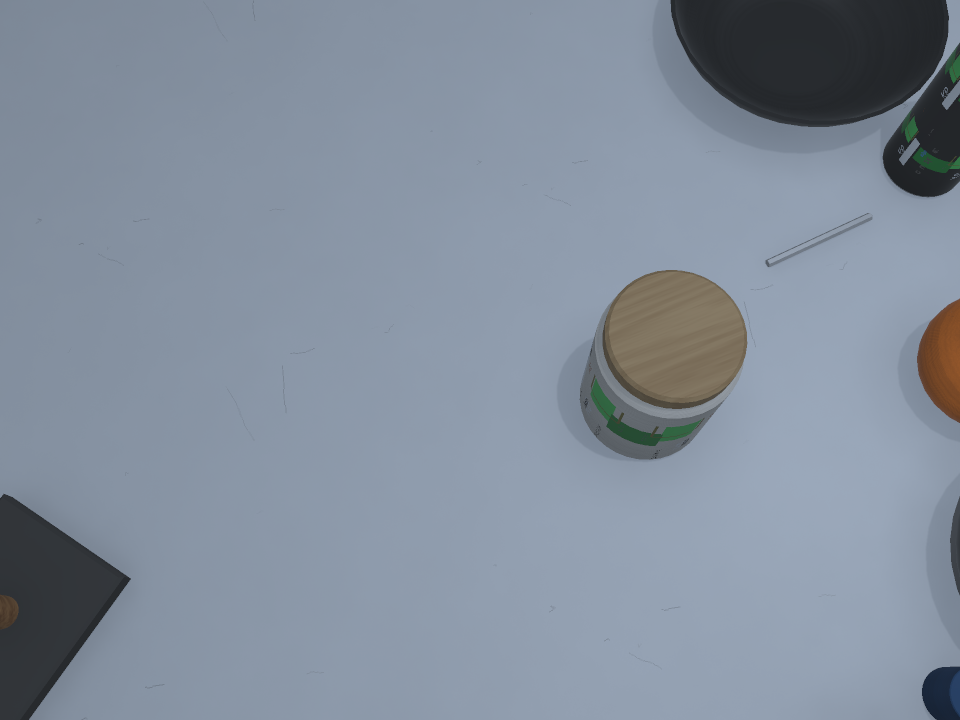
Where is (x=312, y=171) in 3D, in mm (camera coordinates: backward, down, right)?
(-652, -129, -115)

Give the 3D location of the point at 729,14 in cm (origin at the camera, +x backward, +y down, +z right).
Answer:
(-68.4, -24.9, 18.0)

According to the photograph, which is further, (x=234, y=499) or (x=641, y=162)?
(x=641, y=162)

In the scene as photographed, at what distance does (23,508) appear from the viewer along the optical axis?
56.4 centimetres

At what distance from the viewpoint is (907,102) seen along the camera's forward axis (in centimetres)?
66.4

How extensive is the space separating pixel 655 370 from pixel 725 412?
13.5cm

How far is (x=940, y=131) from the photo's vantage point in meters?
0.58

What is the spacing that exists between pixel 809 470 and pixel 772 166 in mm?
211

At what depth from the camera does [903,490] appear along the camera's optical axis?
57.5 centimetres

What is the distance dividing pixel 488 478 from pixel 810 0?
16.56 inches

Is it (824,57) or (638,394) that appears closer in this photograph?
(638,394)

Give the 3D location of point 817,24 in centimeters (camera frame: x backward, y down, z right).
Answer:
(-68.2, -24.1, 24.2)

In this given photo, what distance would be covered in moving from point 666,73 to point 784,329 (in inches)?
8.06

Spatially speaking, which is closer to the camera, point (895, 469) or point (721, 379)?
point (721, 379)

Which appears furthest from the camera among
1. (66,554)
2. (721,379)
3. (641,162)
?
(641,162)

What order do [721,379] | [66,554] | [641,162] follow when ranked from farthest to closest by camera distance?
1. [641,162]
2. [66,554]
3. [721,379]

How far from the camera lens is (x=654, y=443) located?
0.54m

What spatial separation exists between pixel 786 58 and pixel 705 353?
0.995ft

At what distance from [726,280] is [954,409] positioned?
156 mm

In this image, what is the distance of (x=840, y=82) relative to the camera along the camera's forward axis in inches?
26.17

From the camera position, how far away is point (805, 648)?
546 mm

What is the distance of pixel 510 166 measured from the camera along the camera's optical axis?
0.65 metres

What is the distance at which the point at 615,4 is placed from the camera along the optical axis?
69.4 cm
